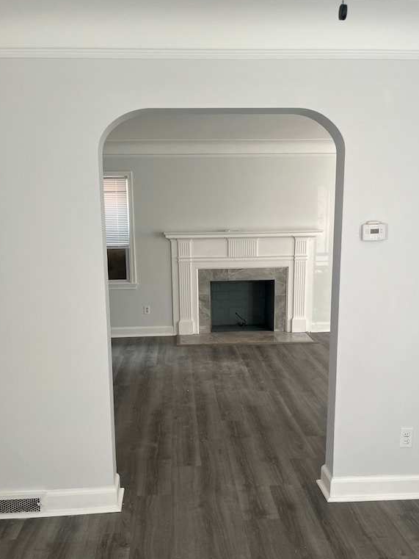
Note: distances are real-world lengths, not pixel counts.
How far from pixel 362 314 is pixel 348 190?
706mm

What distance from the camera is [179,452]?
3.36 metres

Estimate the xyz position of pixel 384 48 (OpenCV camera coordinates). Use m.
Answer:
(0.93, -1.22, 2.46)

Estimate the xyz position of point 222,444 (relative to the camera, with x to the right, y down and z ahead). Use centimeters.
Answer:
(10, 127, 346)

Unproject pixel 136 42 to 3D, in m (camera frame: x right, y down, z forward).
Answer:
(-0.37, -1.21, 2.35)

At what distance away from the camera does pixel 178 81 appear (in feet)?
7.92

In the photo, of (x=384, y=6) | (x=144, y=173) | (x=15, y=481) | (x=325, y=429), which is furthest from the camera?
(x=144, y=173)

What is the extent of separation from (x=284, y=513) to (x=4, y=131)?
8.64 ft

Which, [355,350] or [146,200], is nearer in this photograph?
[355,350]

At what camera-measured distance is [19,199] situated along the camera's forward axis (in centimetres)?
241

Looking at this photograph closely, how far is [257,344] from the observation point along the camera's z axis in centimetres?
609

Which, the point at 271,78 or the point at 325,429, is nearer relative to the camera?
the point at 271,78

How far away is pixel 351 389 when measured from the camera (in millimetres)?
2710

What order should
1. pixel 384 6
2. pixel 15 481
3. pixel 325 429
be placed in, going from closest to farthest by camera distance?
pixel 384 6, pixel 15 481, pixel 325 429

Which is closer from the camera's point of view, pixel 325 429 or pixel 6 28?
pixel 6 28

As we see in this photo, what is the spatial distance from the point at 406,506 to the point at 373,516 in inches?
9.8

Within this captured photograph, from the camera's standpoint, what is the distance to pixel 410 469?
278cm

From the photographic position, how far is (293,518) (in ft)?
8.53

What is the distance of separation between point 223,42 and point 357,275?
1.44 meters

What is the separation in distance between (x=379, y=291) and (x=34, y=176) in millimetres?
2008

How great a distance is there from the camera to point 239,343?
6101 millimetres

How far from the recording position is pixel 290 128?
5.15 m

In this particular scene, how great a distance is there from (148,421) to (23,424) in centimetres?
146
